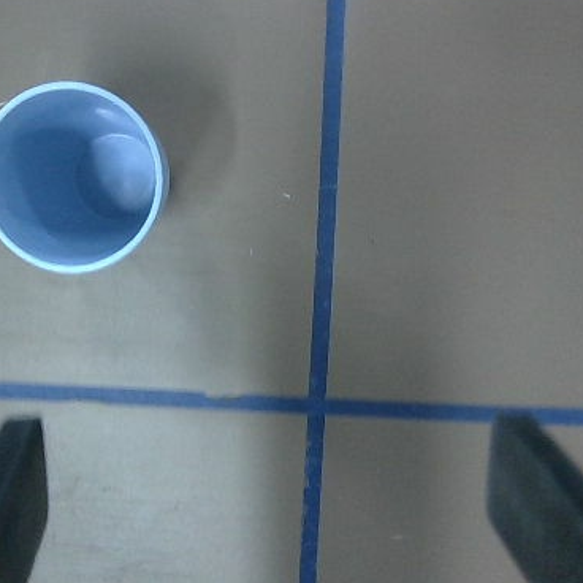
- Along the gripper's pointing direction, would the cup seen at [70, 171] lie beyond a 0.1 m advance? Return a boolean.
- True
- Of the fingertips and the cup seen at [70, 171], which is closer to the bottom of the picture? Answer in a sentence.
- The fingertips are closer to the bottom edge than the cup seen at [70, 171].
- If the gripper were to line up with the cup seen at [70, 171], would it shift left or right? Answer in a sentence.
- Horizontally, the cup seen at [70, 171] is offset from the gripper to the left.
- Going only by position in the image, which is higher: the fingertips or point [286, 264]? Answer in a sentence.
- In the image, point [286, 264] appears higher than the fingertips.
